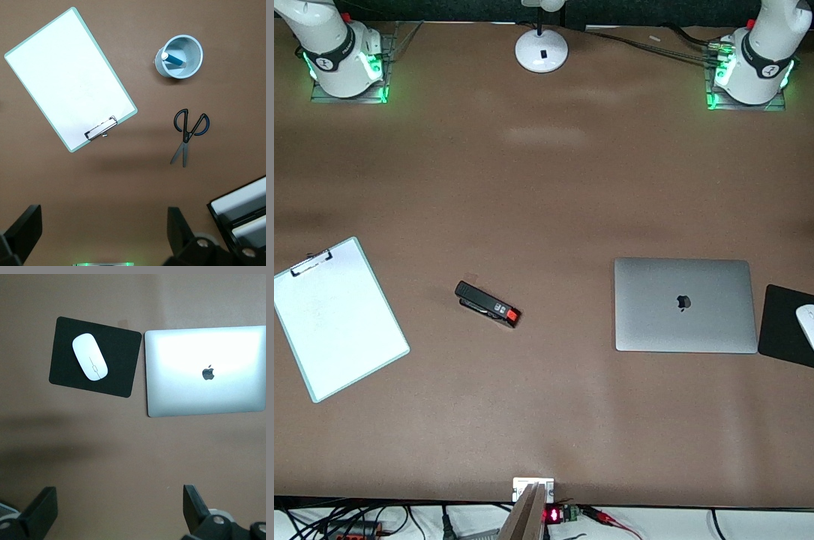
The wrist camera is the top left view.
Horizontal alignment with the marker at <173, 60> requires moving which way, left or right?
Right.
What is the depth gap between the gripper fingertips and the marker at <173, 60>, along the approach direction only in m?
Approximately 0.339 m.
